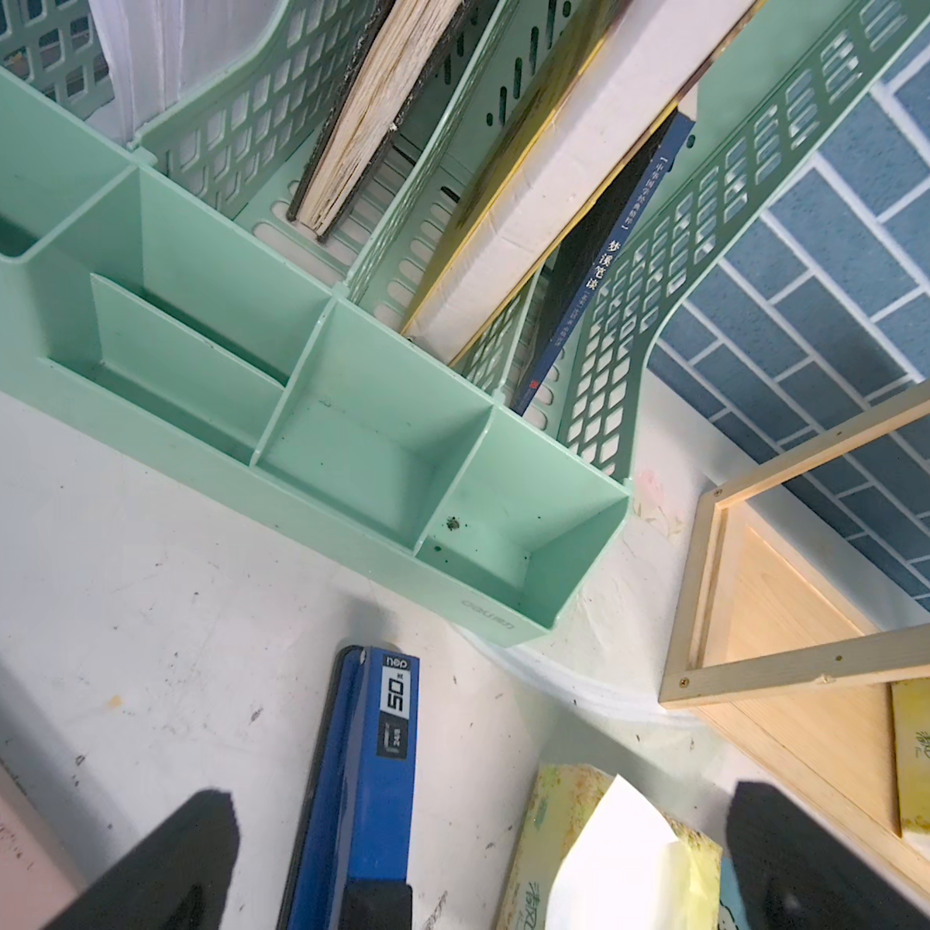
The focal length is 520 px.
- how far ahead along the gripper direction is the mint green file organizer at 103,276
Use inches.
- About 6.2 inches.
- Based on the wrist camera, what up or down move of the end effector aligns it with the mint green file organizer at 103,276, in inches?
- 2.7 inches up.
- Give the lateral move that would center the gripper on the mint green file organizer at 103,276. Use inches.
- 5.9 inches left.
